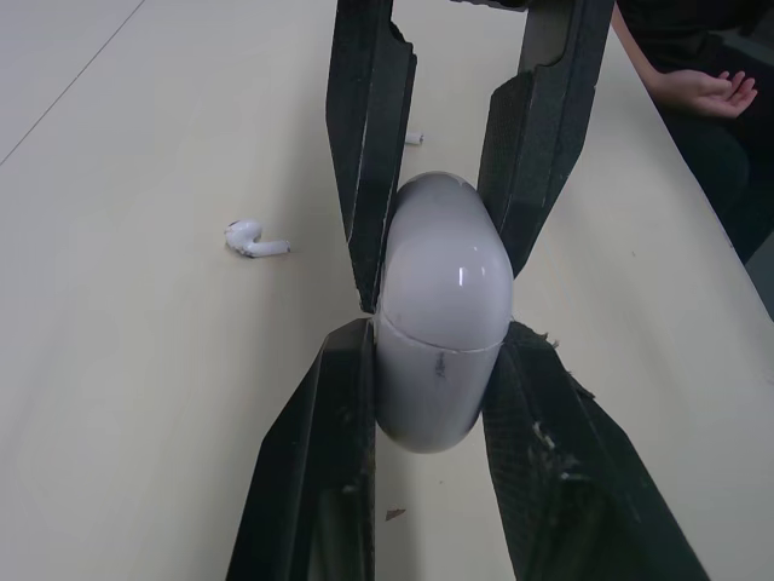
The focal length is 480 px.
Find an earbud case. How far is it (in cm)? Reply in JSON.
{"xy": [440, 280], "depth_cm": 6.6}
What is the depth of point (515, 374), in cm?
6.7
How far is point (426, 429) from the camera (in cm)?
7.7
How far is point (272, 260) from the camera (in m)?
0.226
